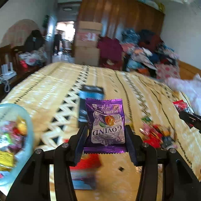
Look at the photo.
* **farther item, the spot at (141, 39) vs the blurred dark box at (83, 108):** the spot at (141, 39)
* **the bed at (48, 92) ↔ the blurred dark box at (83, 108) distance:** 36 centimeters
* **d_depth(the spot at (109, 42), the bed at (48, 92)):** 89 centimeters
* **camera-nearest of the spot at (180, 54) and the spot at (106, 143):** the spot at (106, 143)
